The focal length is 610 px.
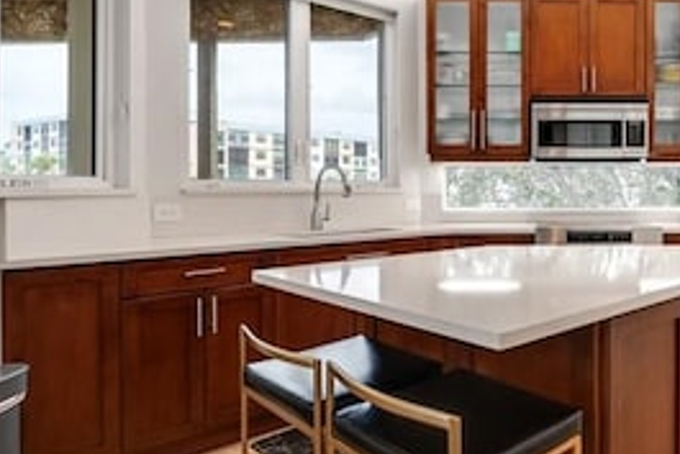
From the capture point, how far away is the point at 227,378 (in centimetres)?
291

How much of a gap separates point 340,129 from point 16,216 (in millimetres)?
1991

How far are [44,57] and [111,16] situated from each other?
425 millimetres

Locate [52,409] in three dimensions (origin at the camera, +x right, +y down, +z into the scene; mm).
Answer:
(-945, 630, 2575)

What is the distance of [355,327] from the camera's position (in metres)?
3.22

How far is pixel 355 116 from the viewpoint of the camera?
411 cm

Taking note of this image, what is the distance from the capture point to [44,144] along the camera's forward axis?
9.50ft

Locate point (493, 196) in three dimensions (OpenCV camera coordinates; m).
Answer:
(1.15, -0.23, 4.30)

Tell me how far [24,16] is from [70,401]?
1489mm

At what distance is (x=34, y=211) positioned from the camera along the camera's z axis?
255 cm

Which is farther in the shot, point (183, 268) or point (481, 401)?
point (183, 268)

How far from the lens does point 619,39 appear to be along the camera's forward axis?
366 cm

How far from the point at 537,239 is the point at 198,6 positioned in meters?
2.33

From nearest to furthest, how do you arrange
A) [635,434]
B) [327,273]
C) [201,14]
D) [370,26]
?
1. [635,434]
2. [327,273]
3. [201,14]
4. [370,26]

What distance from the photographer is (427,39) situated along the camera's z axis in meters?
4.03

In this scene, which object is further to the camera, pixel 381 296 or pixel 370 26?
pixel 370 26

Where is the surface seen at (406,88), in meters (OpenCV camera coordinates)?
(0.50, -0.96, 4.17)

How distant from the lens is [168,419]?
2797 millimetres

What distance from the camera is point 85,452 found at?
263 cm

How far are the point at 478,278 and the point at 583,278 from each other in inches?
10.9

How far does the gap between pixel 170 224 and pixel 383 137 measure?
1.53 metres

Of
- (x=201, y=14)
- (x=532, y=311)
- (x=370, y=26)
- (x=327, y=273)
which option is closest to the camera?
(x=532, y=311)

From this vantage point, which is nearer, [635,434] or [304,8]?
[635,434]
